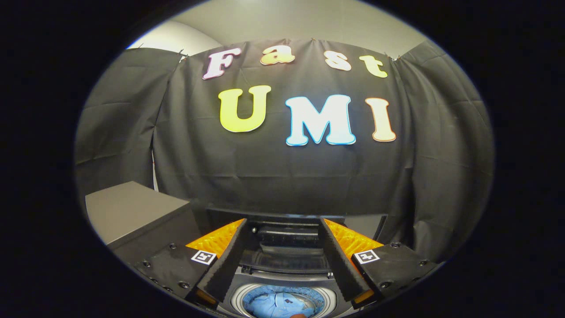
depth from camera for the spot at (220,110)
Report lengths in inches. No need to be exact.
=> 29in
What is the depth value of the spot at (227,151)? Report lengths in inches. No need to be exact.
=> 30in
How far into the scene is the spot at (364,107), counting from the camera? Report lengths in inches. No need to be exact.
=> 26in
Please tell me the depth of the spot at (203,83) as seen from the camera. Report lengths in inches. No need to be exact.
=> 27in
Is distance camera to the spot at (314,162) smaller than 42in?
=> yes
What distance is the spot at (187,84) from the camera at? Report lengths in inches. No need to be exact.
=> 26in
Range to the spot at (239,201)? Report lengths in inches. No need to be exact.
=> 31in
